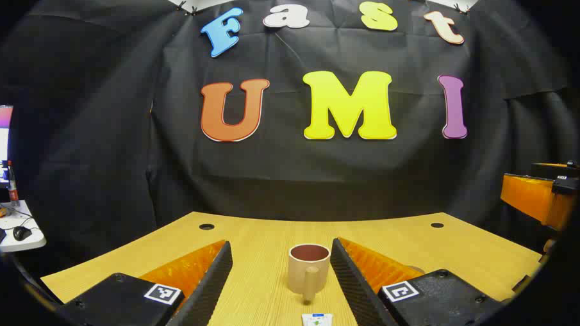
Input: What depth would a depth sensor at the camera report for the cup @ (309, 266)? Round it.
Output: Estimated at 0.28 m.
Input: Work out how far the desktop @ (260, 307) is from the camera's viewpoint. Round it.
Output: Roughly 0.25 m from the viewpoint.
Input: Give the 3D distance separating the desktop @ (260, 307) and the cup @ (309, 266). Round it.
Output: About 0.12 m.
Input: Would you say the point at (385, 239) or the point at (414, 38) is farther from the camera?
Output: the point at (414, 38)
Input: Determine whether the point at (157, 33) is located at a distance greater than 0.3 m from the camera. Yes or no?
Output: yes
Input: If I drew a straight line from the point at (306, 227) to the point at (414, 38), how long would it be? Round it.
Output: Estimated: 1.07 m.
